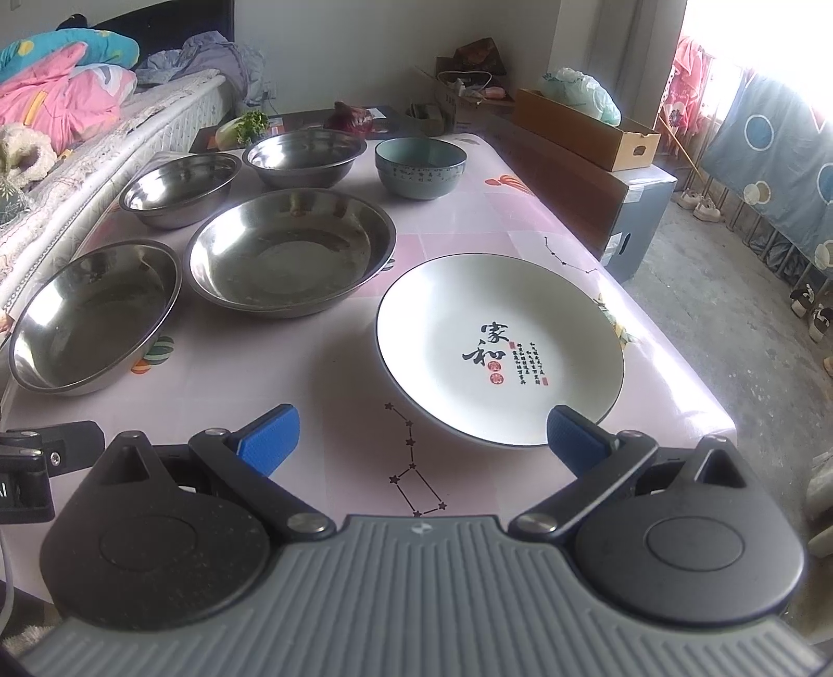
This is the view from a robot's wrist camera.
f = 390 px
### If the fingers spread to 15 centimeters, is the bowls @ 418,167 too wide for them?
no

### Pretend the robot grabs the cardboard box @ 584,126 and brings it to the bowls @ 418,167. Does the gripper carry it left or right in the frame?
left

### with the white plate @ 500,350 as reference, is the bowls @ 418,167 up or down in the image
up

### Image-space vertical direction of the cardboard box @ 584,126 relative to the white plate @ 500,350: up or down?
up

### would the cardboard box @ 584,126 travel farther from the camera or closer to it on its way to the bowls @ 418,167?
closer

